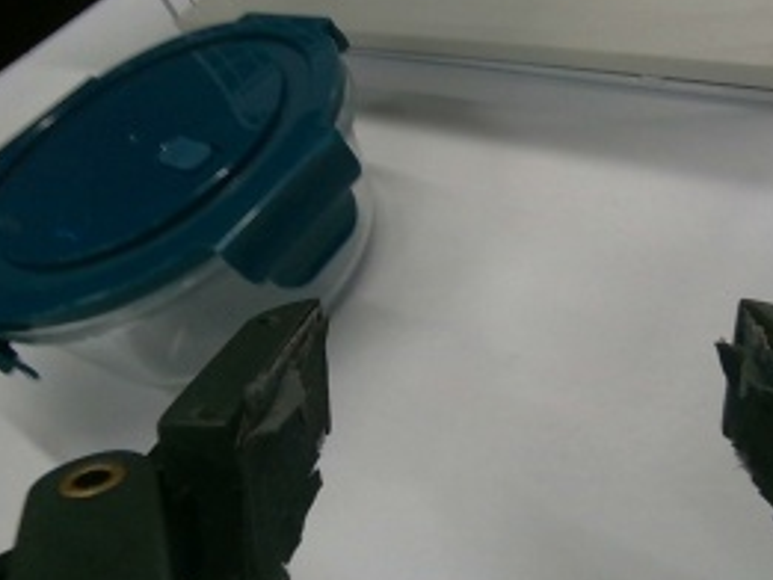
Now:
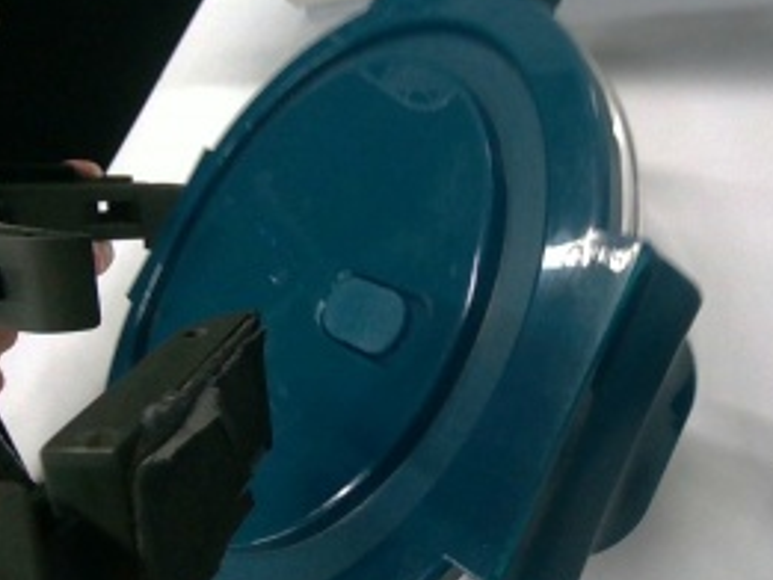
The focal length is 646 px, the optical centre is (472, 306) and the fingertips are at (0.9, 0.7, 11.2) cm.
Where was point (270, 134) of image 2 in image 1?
[147, 76]
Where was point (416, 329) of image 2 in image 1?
[214, 160]
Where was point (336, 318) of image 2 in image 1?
[168, 155]
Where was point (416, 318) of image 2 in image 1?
[216, 156]
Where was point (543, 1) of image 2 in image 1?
[335, 42]
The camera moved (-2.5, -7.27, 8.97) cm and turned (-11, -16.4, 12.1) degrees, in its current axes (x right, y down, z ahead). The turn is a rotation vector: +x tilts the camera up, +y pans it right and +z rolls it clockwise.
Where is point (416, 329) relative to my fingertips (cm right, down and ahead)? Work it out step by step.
In image 1: (214, 160)
Lens distortion: small
With the camera's turn undone = (214, 160) rotated by (11, 16.4, -12.1) degrees = (366, 78)
Parallax in y = 78 - 329 = -251 px
Pixels from centre = 78 - 306 = -228 px
Depth = (focal length * move down - pixels from centre * move ahead) / parallax = (646 * (-7.27) - (-228) * 8.97) / (-251) = (-4696.42 - (-2045.16)) / (-251) = -2651.26 / (-251) = 10.6 cm
Right of the camera = (x - centre x) * depth / focal length = (416 - 472) * 10.6 / 646 = -0.9 cm
Down from the camera = (y - centre y) * depth / focal length = (329 - 306) * 10.6 / 646 = 0.4 cm
Offset = (right, down, depth) - fingertips = (-0.9, 0.4, 10.6) - (0.9, 0.7, 11.2) = (-1.8, -0.3, -0.6) cm
Between the fingers? yes
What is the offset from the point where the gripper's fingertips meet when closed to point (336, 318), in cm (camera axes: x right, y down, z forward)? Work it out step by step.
In image 1: (168, 155)
Lens distortion: small
With the camera's turn undone = (168, 155) rotated by (11, 16.4, -12.1) degrees = (325, 85)
Parallax in y = 85 - 318 = -233 px
Pixels from centre = 85 - 306 = -221 px
Depth = (focal length * move down - pixels from centre * move ahead) / parallax = (646 * (-7.27) - (-221) * 8.97) / (-233) = (-4696.42 - (-1982.37)) / (-233) = -2714.05 / (-233) = 11.6 cm
Right of the camera = (x - centre x) * depth / focal length = (336 - 472) * 11.6 / 646 = -2.4 cm
Down from the camera = (y - centre y) * depth / focal length = (318 - 306) * 11.6 / 646 = 0.2 cm
Offset = (right, down, depth) - fingertips = (-2.4, 0.2, 11.6) - (0.9, 0.7, 11.2) = (-3.3, -0.5, 0.4) cm
Between the fingers? maybe
